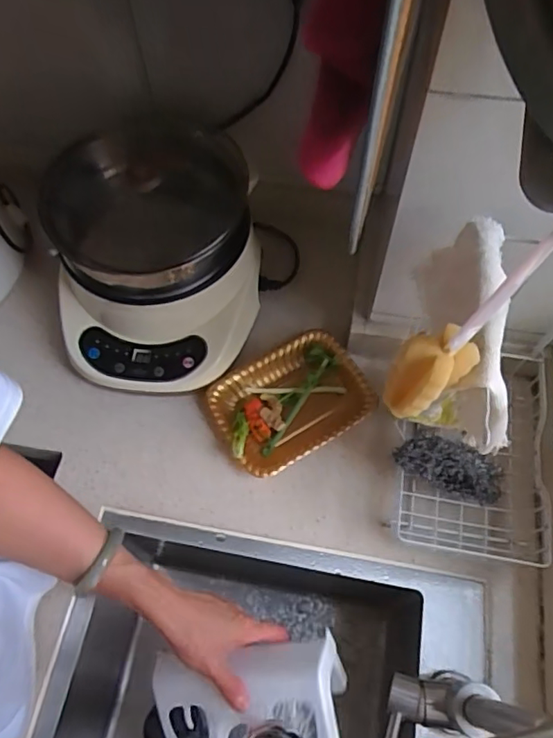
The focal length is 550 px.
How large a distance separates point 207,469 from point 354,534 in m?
0.191

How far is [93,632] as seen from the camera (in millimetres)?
731

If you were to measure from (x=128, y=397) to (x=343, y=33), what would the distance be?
20.01 inches

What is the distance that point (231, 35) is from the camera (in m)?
0.659

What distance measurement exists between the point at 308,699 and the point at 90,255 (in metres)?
0.506

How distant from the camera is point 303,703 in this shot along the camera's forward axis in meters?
0.513

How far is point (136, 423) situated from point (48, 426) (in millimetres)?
114

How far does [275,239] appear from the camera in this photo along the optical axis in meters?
0.813

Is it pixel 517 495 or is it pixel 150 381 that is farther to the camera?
pixel 150 381

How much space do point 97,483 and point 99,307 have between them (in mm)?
218

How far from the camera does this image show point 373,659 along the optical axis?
729 millimetres

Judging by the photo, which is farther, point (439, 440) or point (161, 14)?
point (161, 14)

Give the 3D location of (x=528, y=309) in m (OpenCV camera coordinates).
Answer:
(0.277, -0.065, 0.599)

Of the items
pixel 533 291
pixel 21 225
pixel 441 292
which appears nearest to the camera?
pixel 441 292

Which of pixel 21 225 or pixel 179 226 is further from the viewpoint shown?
pixel 21 225

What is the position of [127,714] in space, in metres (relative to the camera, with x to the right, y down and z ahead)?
(-0.200, 0.461, 0.729)

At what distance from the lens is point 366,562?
62.0 cm

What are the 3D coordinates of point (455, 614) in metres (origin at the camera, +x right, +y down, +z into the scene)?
(0.195, 0.268, 0.594)

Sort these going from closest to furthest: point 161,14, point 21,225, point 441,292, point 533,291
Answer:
point 441,292, point 533,291, point 161,14, point 21,225

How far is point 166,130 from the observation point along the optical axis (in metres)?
0.696

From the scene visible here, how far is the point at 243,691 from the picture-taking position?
529 millimetres

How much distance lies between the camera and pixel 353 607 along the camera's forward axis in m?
0.760

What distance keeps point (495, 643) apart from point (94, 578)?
0.418 m
